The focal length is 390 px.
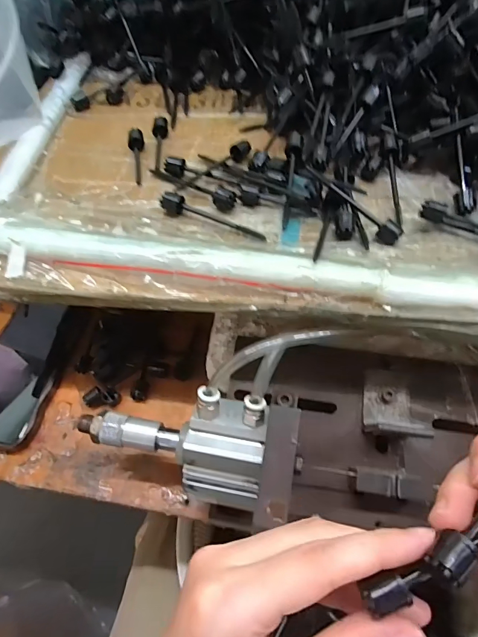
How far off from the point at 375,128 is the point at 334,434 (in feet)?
0.838

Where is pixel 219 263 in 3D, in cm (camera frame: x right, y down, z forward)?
(-1.2, -3.6, 25.3)

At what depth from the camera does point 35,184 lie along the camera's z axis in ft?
1.072

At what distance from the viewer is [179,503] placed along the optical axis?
315mm

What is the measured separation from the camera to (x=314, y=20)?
1.153 ft

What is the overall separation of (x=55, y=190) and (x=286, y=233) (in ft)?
0.651

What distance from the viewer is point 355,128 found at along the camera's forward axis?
0.313 meters

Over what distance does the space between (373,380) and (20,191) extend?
0.324m

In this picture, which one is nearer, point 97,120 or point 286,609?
point 286,609

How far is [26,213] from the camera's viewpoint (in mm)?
294

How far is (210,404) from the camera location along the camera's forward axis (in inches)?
9.91

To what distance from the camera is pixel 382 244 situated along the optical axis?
279mm

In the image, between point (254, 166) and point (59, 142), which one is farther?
point (59, 142)

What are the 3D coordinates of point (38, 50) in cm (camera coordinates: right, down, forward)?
(-22.0, -29.4, 42.3)

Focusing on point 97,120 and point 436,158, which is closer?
point 436,158

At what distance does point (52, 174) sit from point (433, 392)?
37.0 cm

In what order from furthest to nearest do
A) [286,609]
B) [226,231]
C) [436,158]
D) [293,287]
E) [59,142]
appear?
1. [59,142]
2. [436,158]
3. [226,231]
4. [293,287]
5. [286,609]

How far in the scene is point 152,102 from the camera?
1.310ft

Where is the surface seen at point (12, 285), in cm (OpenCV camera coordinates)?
(-16.2, -2.4, 27.5)

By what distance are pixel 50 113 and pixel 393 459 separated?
43.2 centimetres

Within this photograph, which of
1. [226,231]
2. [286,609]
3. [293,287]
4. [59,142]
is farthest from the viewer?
[59,142]

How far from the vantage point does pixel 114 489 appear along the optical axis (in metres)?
0.321

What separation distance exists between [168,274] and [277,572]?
18.3 cm
